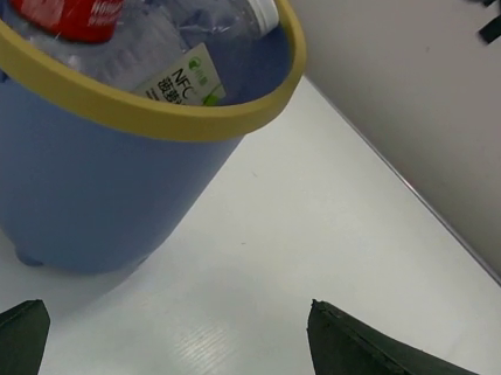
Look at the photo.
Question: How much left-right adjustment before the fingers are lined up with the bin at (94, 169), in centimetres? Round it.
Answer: left 6

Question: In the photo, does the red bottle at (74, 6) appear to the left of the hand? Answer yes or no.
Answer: Yes

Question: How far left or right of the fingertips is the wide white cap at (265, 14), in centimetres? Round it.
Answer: right 6

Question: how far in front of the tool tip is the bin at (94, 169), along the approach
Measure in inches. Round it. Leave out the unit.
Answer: 6

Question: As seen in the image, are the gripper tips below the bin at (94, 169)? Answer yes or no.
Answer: Yes

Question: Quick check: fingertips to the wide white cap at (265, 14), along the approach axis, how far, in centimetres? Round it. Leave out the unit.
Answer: 27

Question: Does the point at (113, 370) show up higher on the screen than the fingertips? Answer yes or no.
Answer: No

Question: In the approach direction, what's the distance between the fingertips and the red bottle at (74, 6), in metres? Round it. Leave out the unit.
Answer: 0.23

